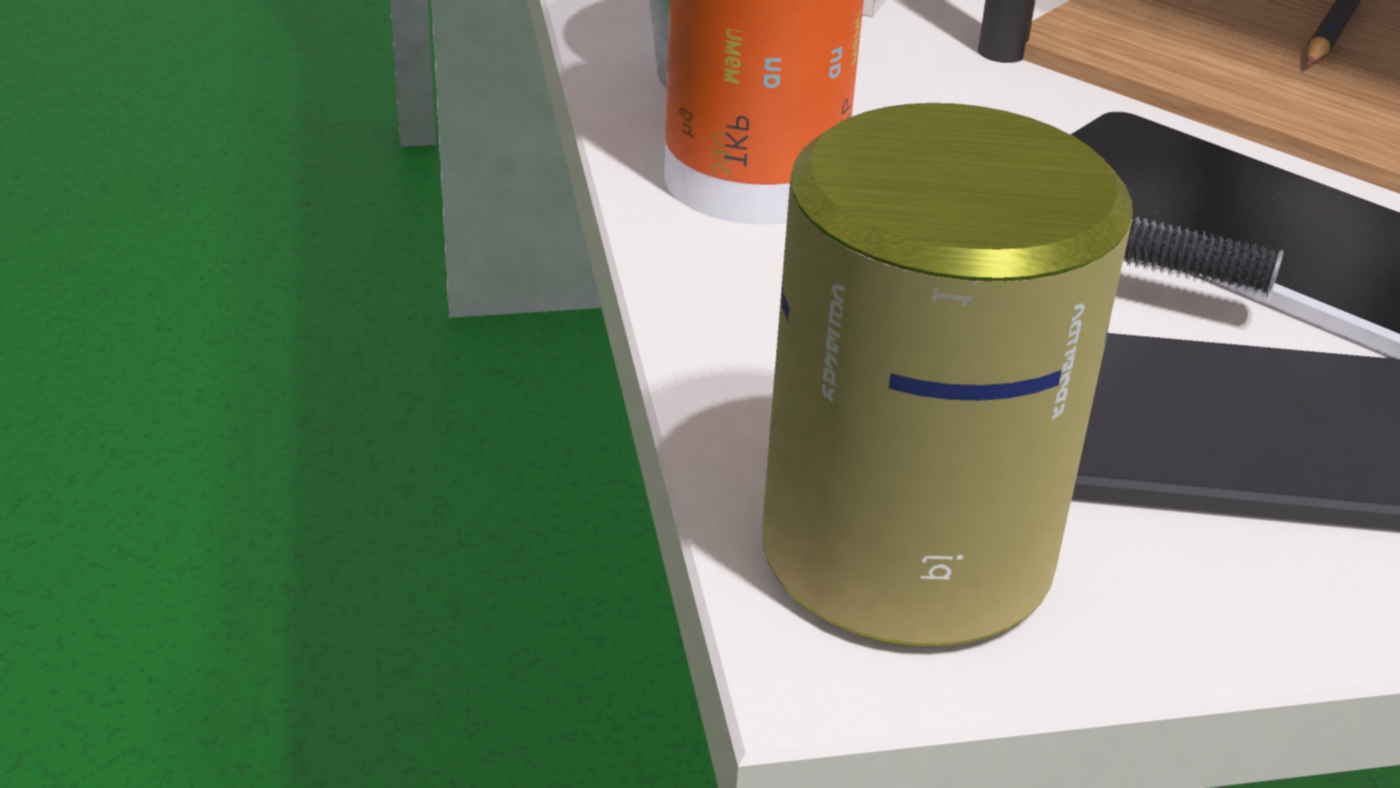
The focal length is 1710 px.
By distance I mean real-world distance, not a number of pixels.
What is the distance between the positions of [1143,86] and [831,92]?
164mm

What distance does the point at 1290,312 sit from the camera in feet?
1.742

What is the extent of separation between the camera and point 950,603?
39.3cm

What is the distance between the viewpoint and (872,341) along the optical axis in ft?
1.172

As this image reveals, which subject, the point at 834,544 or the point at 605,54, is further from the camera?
the point at 605,54

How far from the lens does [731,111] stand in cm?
54.3

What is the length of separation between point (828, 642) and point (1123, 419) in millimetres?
119

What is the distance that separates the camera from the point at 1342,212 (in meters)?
0.571

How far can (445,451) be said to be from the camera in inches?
75.14

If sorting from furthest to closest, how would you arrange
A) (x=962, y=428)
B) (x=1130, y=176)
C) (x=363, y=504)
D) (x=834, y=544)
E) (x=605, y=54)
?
(x=363, y=504)
(x=605, y=54)
(x=1130, y=176)
(x=834, y=544)
(x=962, y=428)

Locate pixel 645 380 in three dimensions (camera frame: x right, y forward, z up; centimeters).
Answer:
(-1.6, 49.1, 0.4)

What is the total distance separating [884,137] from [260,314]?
183.3 centimetres

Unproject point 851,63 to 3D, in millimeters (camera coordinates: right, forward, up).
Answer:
(49, 550, 107)

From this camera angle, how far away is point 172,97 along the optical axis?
8.477 feet

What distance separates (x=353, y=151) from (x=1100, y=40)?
1.918 meters

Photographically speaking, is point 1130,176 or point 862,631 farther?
point 1130,176

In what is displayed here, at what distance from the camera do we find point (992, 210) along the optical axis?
1.166ft
